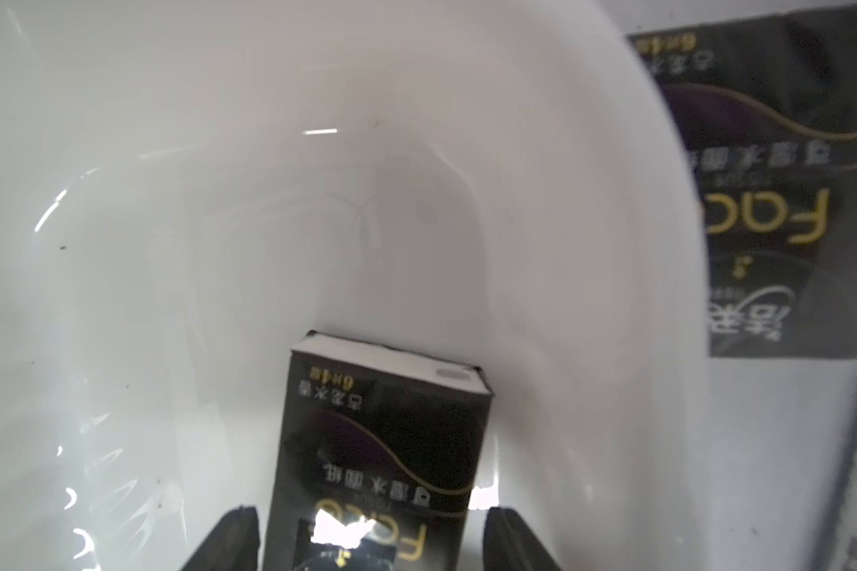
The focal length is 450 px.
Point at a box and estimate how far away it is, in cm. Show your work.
Position in the image: (386, 412)
Edge pixels: (276, 471), (466, 511)
Apparent size = √((466 − 276)² + (511 − 471)²) = 194 px
Physical size ≈ 4.5 cm
Distance = focal length × physical size ÷ apparent size = 450 × 4.5 ÷ 194 = 10.4 cm
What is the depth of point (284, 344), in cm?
12.6
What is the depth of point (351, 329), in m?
0.124
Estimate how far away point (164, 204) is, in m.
0.124
